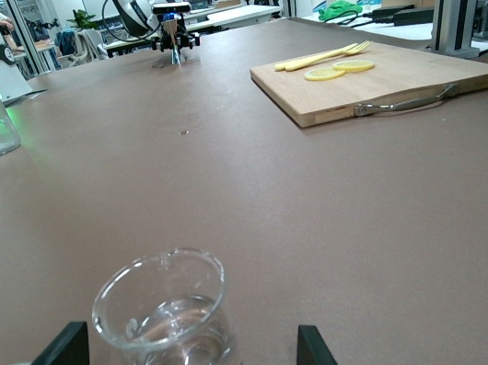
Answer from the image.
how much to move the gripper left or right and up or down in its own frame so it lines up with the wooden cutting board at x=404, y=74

To center the wooden cutting board at x=404, y=74 on the tool axis, the gripper moves 9.7 in to the right and 7.4 in up.

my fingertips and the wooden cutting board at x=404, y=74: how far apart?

The wooden cutting board at x=404, y=74 is located 17.0 in from the end effector's fingertips.

